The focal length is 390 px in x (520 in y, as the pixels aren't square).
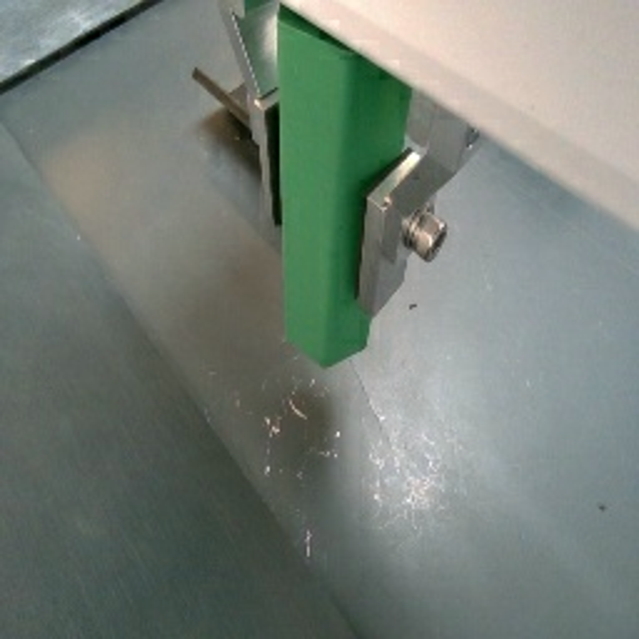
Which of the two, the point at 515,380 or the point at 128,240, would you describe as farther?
the point at 128,240

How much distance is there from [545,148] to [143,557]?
157 millimetres

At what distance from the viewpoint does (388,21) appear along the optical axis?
0.075 m

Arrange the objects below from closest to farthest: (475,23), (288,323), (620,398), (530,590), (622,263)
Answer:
1. (475,23)
2. (288,323)
3. (530,590)
4. (620,398)
5. (622,263)

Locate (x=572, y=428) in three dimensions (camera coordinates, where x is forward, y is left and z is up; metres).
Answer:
(0.214, -0.145, -0.045)

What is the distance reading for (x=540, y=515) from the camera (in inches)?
7.72

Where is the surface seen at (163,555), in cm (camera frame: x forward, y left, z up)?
(14.8, 5.7, -6.8)

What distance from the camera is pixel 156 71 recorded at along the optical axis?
1.162ft

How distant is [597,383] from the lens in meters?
0.224

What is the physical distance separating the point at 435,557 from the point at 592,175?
0.547ft

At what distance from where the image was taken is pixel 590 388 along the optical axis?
223 millimetres

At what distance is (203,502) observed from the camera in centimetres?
17.1

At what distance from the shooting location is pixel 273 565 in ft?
0.545

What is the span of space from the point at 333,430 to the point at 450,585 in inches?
3.14

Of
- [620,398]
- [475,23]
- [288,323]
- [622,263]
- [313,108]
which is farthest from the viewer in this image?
[622,263]

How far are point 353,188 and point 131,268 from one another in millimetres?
201

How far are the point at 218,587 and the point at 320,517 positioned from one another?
0.206 feet

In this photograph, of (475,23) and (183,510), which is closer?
(475,23)

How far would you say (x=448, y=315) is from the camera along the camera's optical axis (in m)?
0.244

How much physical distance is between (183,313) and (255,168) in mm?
106

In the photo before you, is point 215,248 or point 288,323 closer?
point 288,323

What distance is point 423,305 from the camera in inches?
9.73

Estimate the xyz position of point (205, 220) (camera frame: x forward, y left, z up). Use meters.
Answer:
(0.280, 0.076, 0.053)
